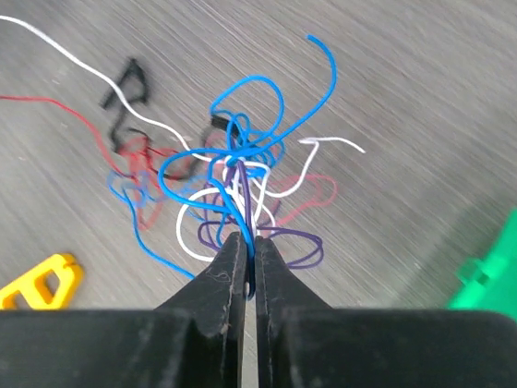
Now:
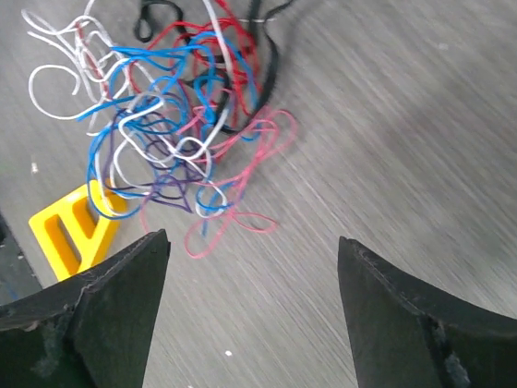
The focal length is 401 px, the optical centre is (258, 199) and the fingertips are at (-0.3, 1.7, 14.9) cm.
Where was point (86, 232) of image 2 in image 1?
[46, 299]
